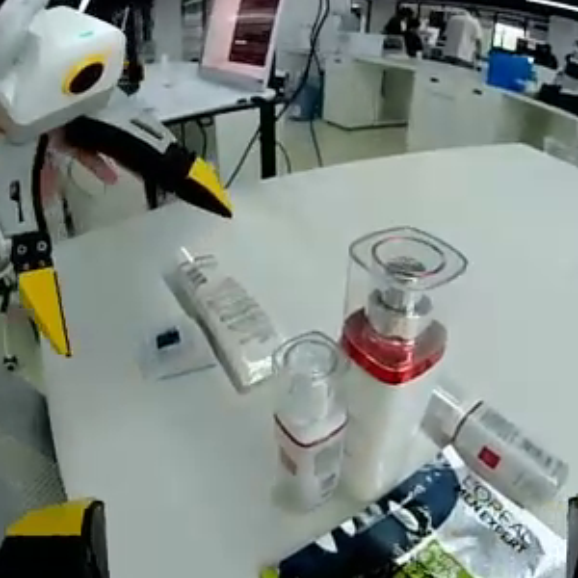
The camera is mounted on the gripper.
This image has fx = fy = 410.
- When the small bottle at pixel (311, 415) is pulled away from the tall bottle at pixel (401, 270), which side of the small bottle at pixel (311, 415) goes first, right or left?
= left
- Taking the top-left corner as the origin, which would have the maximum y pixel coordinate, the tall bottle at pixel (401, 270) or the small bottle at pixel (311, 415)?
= the small bottle
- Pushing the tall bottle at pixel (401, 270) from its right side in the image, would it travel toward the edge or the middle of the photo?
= the middle
